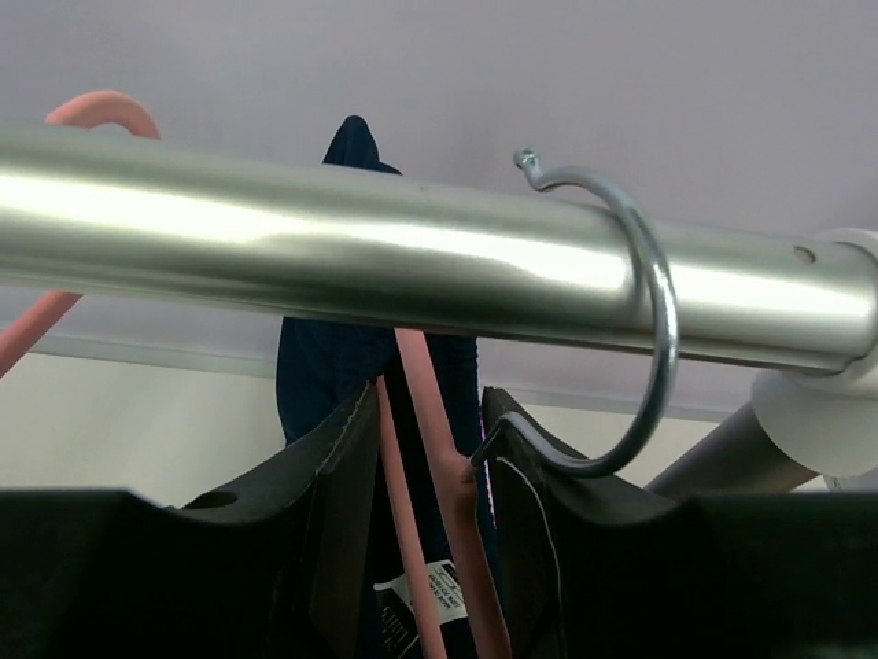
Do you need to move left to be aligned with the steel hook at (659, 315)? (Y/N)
N

